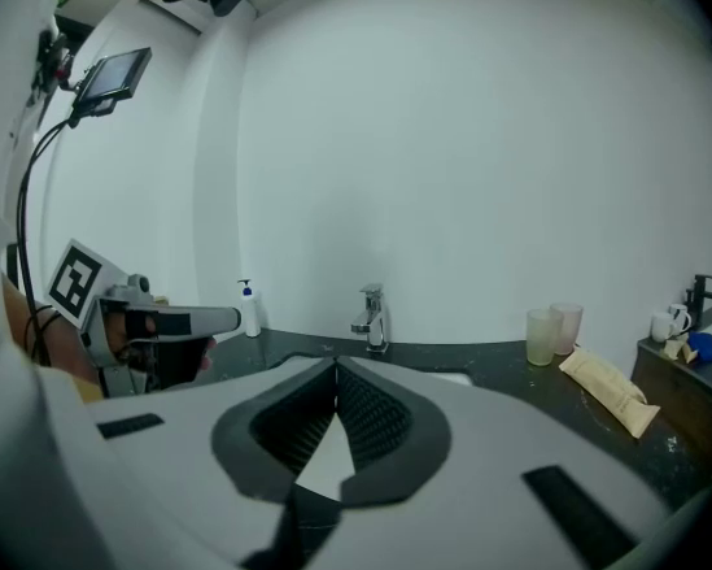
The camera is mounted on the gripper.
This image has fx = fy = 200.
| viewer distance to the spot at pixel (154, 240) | 59.7 cm |
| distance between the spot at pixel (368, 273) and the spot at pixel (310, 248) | 21.0 cm |
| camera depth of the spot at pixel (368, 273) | 57.1 cm |
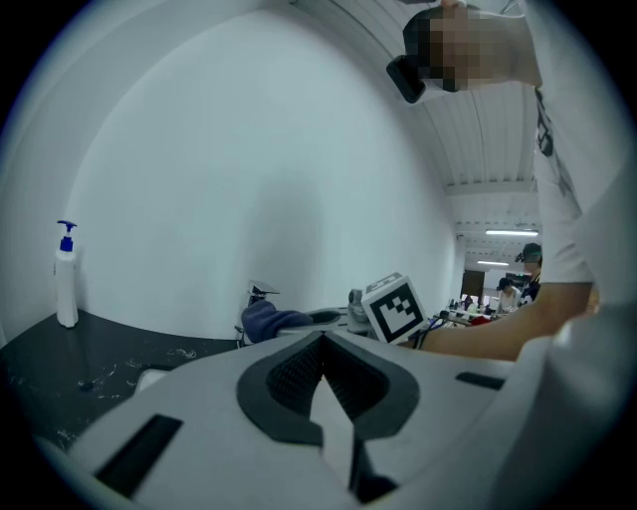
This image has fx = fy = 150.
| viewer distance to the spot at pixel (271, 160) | 38.9 cm |
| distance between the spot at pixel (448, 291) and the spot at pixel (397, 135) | 305.1 cm |
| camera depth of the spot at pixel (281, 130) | 39.3 cm |
